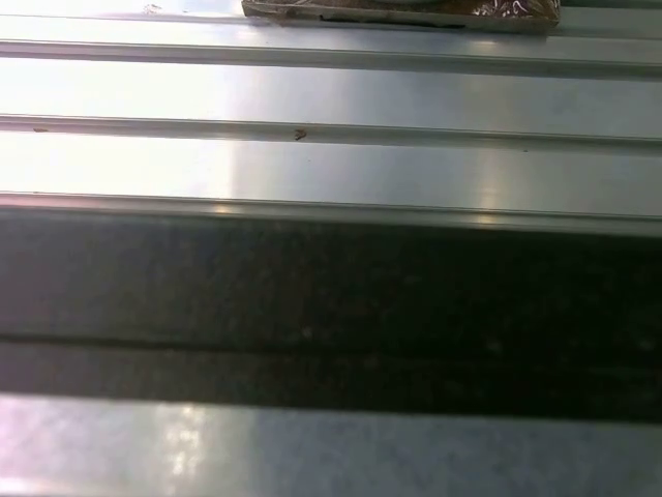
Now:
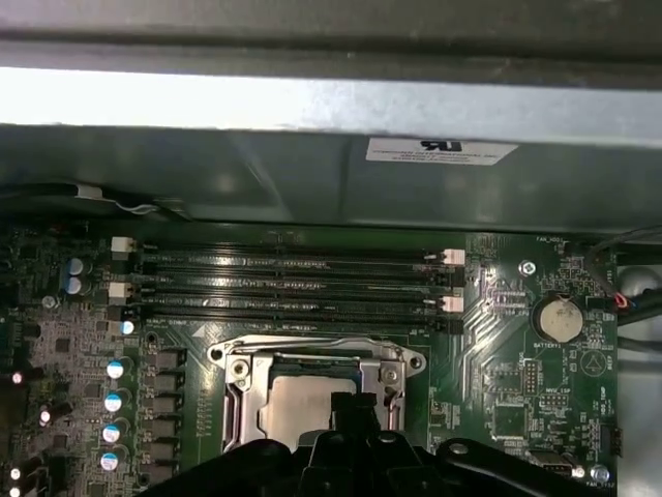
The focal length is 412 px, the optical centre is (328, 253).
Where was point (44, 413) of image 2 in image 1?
out of view
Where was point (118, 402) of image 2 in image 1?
out of view
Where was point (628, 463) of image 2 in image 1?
out of view
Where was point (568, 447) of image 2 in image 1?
out of view
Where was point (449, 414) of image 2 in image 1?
out of view
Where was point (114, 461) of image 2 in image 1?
out of view
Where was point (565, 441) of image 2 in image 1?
out of view
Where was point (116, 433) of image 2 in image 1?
out of view
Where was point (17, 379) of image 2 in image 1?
out of view
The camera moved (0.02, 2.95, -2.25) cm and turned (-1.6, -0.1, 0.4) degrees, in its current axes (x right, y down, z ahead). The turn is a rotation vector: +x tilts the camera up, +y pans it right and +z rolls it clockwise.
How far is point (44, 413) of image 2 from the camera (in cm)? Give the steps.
Match in image 1: out of view, so can't triangulate
Depth ≈ 18.1 cm
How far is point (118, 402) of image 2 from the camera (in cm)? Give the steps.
Match in image 1: out of view, so can't triangulate
Depth ≈ 18.4 cm
